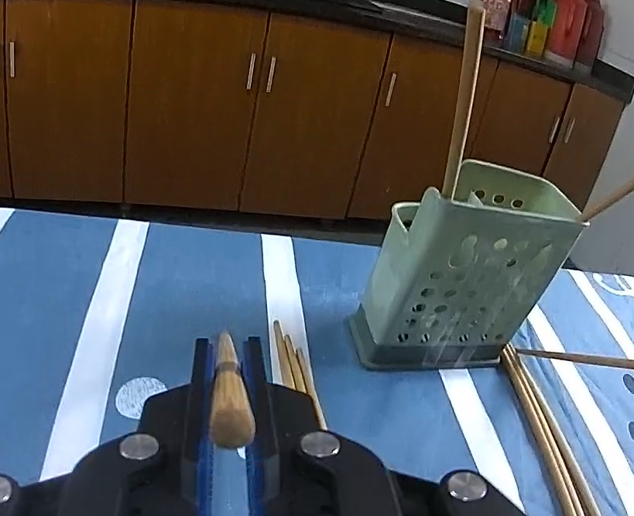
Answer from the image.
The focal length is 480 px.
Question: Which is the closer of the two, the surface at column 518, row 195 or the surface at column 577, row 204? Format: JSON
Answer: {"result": "surface at column 518, row 195"}

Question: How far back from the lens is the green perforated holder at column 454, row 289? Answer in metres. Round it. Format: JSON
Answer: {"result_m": 0.3}

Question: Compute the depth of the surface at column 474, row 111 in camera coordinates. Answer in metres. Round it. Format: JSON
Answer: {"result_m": 1.5}

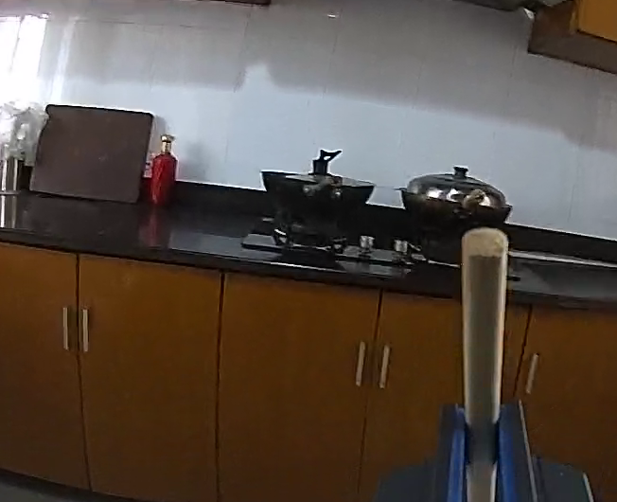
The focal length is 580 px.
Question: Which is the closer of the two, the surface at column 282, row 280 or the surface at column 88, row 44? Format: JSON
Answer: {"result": "surface at column 282, row 280"}

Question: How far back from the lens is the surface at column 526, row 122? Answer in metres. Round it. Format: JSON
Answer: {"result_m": 1.8}

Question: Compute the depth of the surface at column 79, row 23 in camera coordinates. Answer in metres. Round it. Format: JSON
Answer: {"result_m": 1.8}

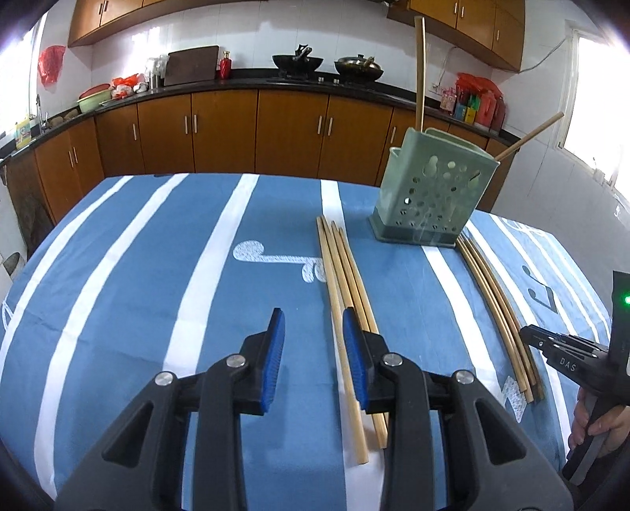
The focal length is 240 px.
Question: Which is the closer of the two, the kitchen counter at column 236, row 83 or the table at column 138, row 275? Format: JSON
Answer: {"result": "table"}

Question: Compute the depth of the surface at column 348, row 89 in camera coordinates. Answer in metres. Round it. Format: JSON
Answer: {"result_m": 1.1}

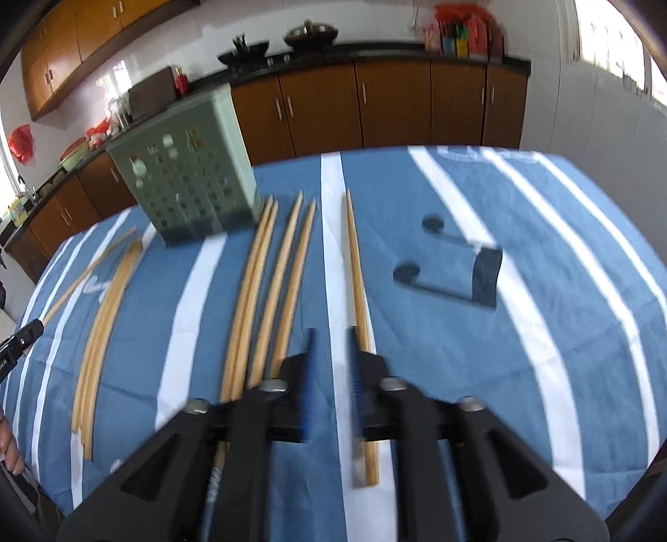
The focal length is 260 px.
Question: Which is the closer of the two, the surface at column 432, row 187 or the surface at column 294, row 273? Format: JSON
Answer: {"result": "surface at column 294, row 273"}

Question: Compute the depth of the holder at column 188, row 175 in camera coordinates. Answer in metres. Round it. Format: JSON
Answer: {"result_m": 0.2}

